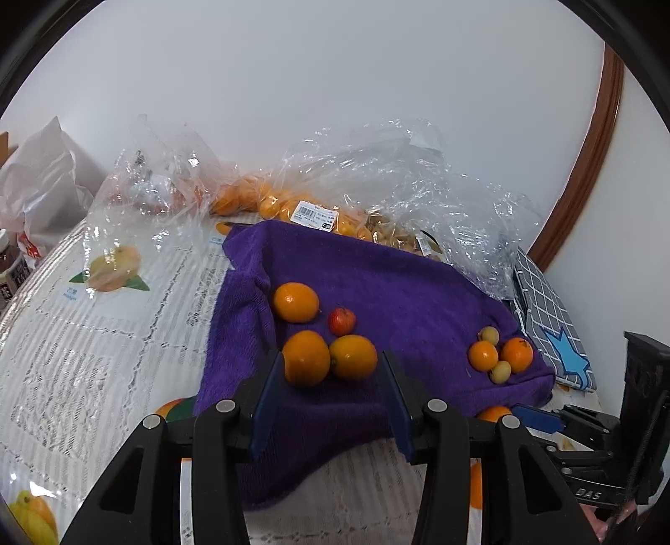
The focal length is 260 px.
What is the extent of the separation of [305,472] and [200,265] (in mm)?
198

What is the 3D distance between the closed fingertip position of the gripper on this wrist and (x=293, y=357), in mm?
28

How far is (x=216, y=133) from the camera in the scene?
1.063 ft

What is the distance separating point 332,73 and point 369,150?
143 millimetres

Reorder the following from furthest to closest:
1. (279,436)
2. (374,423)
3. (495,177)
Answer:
(495,177), (374,423), (279,436)

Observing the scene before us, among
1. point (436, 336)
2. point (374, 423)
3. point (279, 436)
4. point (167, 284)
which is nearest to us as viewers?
point (279, 436)

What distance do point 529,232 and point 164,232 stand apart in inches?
31.17

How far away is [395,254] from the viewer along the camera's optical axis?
1.020 feet

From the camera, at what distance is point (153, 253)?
0.209 m

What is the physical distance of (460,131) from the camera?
365mm

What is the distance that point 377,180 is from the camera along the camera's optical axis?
1.243 feet

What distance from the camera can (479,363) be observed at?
220mm

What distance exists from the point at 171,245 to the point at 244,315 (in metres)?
0.149

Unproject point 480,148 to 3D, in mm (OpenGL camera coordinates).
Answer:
(295, 280, -389)

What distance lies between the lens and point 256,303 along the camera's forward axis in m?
0.158

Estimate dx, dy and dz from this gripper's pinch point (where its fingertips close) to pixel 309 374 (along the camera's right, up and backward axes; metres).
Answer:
(-0.012, -0.015, -0.017)

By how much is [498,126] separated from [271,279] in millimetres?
517

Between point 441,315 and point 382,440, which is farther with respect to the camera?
point 441,315

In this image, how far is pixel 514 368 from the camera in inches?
9.07

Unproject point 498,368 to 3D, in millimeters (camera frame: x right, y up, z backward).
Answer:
(171, -79, -213)

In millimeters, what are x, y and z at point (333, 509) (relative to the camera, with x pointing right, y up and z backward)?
(2, -119, -103)

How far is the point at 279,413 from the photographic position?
0.356ft

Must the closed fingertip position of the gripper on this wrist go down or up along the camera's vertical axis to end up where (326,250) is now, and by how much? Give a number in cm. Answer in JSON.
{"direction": "up", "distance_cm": 7.8}

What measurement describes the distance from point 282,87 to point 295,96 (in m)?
0.025

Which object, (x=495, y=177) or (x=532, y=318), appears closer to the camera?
(x=532, y=318)

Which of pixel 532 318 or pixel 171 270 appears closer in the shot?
pixel 171 270

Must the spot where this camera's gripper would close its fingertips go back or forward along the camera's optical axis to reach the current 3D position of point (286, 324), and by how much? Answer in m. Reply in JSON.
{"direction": "forward", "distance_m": 0.067}
